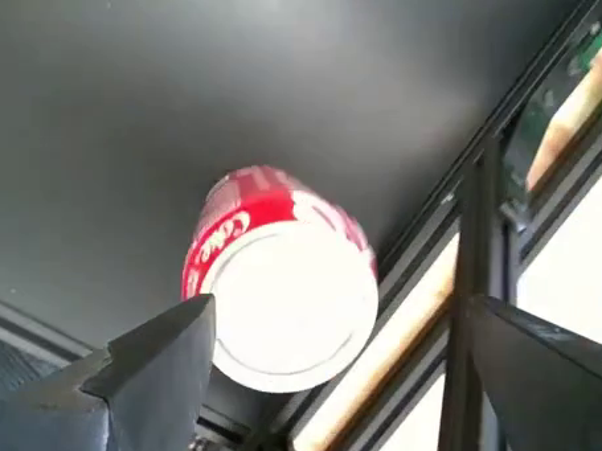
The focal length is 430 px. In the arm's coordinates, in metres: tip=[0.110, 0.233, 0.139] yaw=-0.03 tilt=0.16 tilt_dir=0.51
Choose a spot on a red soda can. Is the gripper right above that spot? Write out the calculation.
Red soda can: pixel (287, 298)
Where the gripper would land: (325, 282)
Gap right in the image ≈ -0.011 m
Gap up in the image ≈ -0.004 m
Image right, in the arm's axes = (cos(yaw), sin(yaw)) = (cos(-0.03), sin(-0.03)) = (1.000, -0.030)
Image up, in the arm's axes = (-sin(yaw), cos(yaw)) = (0.030, 1.000)
Move = gap right · image right + gap up · image up = -0.011 · (1.000, -0.030) + (-0.004) · (0.030, 1.000) = (-0.011, -0.004) m
Goal = tip + move = (0.110, 0.233) + (-0.011, -0.004) = (0.099, 0.229) m
Length of the move = √((-0.011)² + (-0.004)²) = 0.012 m
Lined up (within 0.02 m)? 0.012 < 0.02, so yes
